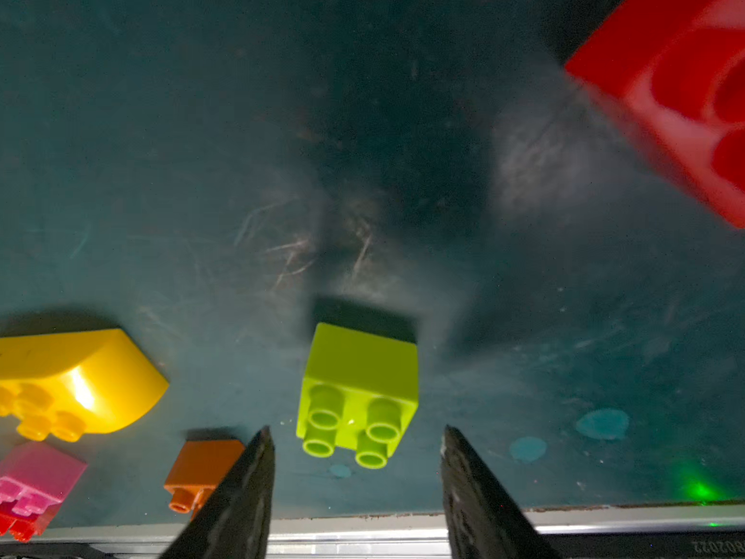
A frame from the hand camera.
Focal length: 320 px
how wide the lime brick is? Answer: 1.2 inches.
